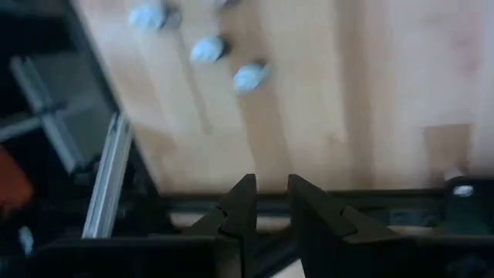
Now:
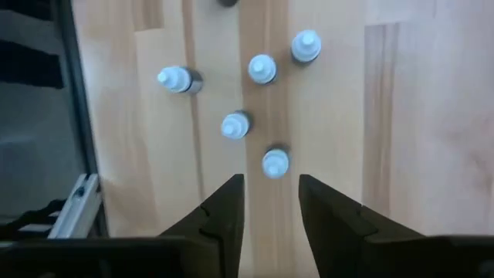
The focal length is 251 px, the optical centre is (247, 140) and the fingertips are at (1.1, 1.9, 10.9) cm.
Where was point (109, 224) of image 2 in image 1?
[143, 153]
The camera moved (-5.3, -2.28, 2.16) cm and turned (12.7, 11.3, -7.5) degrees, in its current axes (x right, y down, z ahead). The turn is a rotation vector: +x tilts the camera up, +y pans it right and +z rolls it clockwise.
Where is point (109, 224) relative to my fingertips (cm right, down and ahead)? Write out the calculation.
In image 1: (143, 153)
Lens distortion: small
Corrected for the turn = (143, 153) rotated by (-12.7, -11.3, 7.5) degrees = (69, 196)
Disparity in x = 69 - 109 = -40 px
Pixels from centre = 69 - 247 = -178 px
Depth = (focal length * move right - pixels from centre * move ahead) / disparity = (251 * (-5.3) - (-178) * 2.16) / (-40) = (-1330.3 - (-384.48)) / (-40) = -945.82 / (-40) = 23.6 cm
Right of the camera ~ -13.1 cm
Down from the camera ~ 8.0 cm
From the fingertips = (right, down, depth) - fingertips = (-13.1, 8.0, 23.6) - (1.1, 1.9, 10.9) = (-14.2, 6.1, 12.7) cm
If I closed now, would that point be between the fingertips? no
